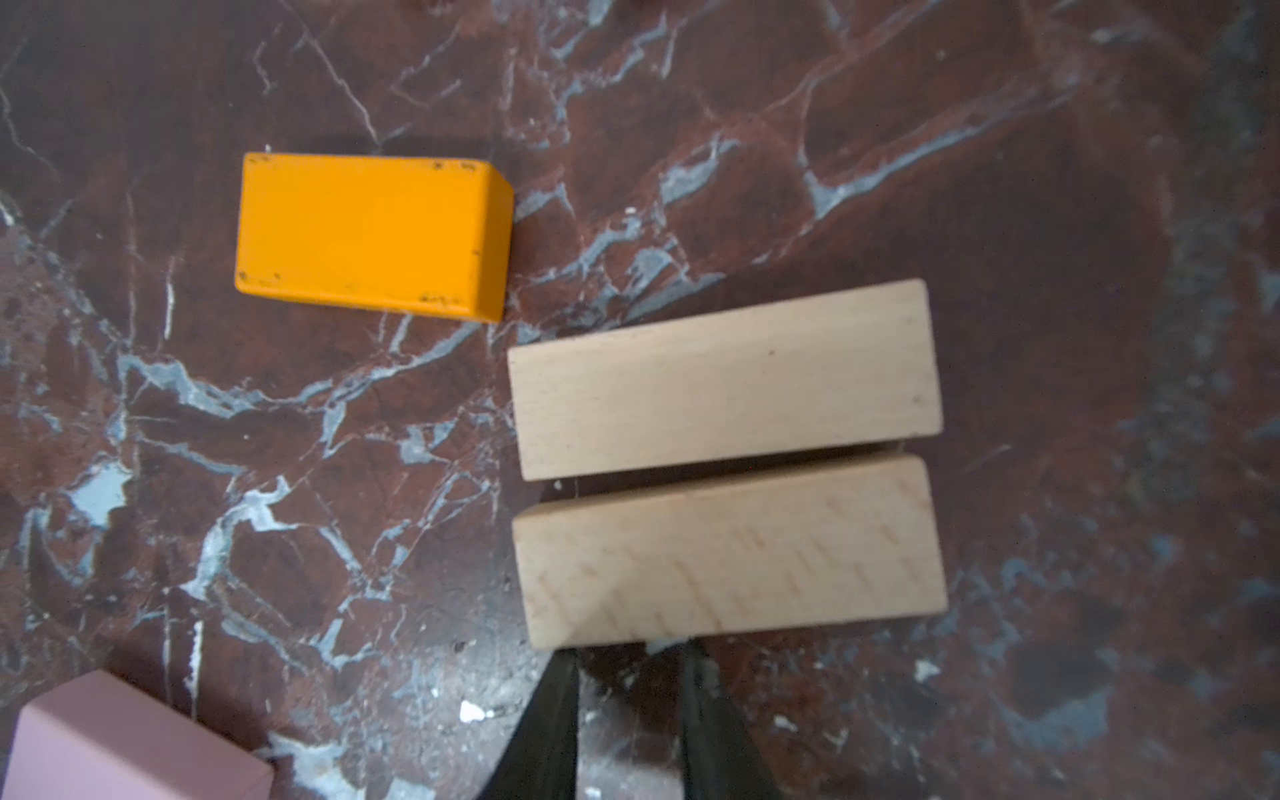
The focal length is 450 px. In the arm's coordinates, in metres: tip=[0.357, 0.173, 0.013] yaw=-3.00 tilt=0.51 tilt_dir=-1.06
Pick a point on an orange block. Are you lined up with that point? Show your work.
Orange block: at (362, 231)
Where the gripper would land: (624, 647)
Offset right in the picture ≈ -0.053 m
Offset up in the picture ≈ 0.084 m
Picture right, in the arm's axes = (cos(yaw), sin(yaw)) = (cos(-3.00), sin(-3.00)) = (-0.990, -0.141)
Picture up, in the arm's axes = (-sin(yaw), cos(yaw)) = (0.141, -0.990)
Move = offset right × picture right + offset up × picture up = -0.053 × (-0.990, -0.141) + 0.084 × (0.141, -0.990) = (0.064, -0.076) m
New position = tip + move = (0.357, 0.173) + (0.064, -0.076) = (0.421, 0.097) m
Length of the move = √(0.064² + (-0.076)²) = 0.099 m
Lined up (within 0.02 m)? 0.099 ≥ 0.02, so no
